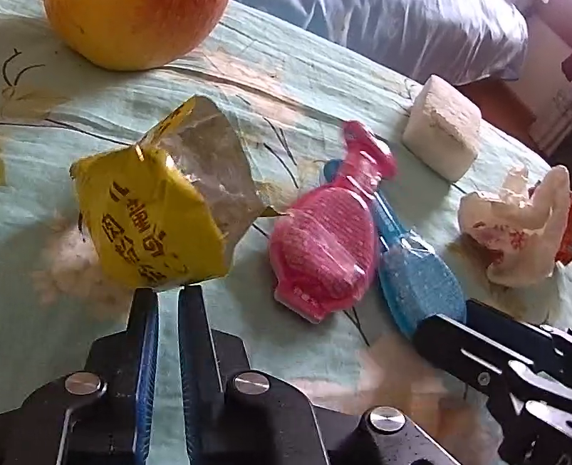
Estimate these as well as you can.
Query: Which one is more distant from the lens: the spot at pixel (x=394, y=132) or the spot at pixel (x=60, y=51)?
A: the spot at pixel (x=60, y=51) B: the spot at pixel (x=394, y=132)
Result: B: the spot at pixel (x=394, y=132)
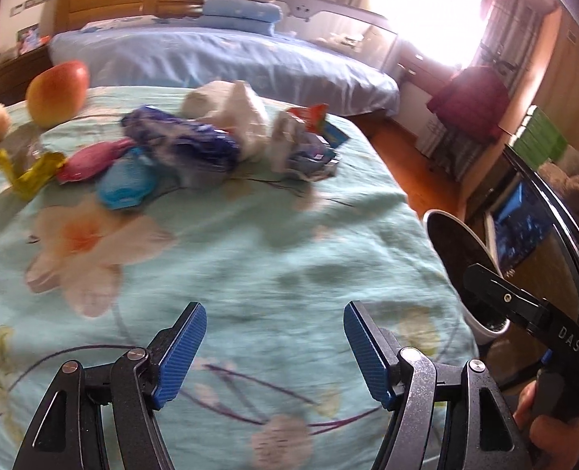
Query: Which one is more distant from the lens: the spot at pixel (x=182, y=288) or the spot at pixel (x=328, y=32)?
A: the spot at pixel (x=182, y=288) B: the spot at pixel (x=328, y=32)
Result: B: the spot at pixel (x=328, y=32)
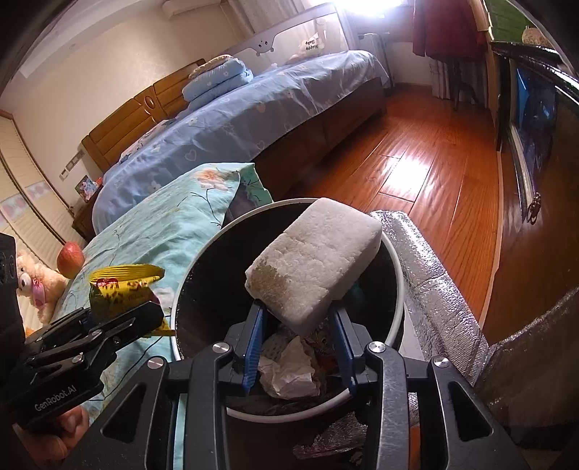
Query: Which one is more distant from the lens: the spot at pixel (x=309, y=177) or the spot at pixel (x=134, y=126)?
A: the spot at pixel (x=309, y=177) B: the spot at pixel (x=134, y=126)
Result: B: the spot at pixel (x=134, y=126)
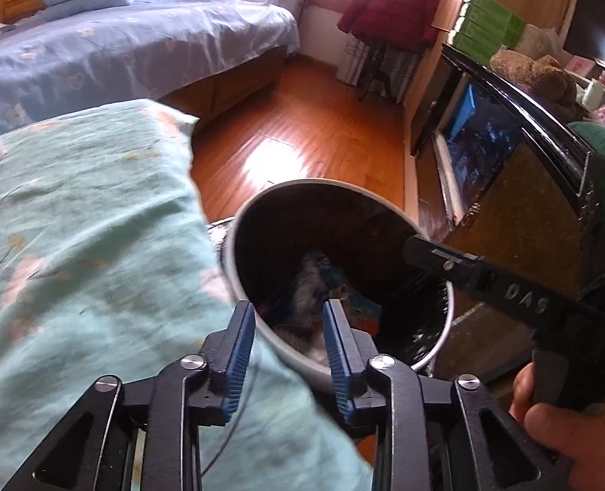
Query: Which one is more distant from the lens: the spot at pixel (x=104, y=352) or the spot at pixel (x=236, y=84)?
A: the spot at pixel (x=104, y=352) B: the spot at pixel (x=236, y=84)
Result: B: the spot at pixel (x=236, y=84)
